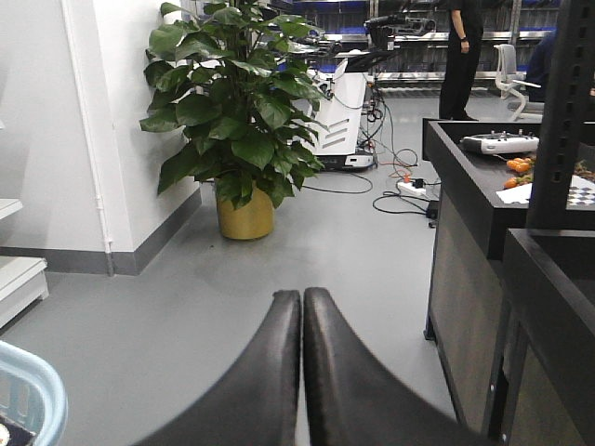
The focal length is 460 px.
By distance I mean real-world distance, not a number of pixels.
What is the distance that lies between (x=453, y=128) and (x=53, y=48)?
1.505 m

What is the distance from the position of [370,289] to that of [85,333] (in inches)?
44.91

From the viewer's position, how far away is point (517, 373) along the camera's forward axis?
0.805 metres

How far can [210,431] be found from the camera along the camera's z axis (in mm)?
60

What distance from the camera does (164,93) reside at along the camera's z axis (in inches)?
84.62

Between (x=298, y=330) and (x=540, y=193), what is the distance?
2.429 ft

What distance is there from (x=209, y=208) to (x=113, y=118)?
1.102 metres

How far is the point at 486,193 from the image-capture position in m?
0.885

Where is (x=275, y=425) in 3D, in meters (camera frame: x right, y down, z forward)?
(-0.003, 0.029, 0.062)

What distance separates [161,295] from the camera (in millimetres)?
1949

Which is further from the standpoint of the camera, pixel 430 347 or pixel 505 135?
pixel 430 347

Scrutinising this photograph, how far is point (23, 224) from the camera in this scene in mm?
2111

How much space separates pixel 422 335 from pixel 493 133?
77.4 cm

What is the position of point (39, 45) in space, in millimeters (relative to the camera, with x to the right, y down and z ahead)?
(-984, -623, 1778)

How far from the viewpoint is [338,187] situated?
330.6cm

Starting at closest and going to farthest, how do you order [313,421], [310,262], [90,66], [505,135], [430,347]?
[313,421], [505,135], [430,347], [90,66], [310,262]

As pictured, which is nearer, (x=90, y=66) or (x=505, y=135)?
(x=505, y=135)

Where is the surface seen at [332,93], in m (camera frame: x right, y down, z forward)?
(0.264, -0.837, 3.352)

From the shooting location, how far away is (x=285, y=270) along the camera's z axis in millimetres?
2156

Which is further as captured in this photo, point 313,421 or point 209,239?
point 209,239

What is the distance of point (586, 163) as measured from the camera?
1.225 metres

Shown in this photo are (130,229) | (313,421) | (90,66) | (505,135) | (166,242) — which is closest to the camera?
(313,421)

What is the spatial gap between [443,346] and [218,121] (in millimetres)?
1315
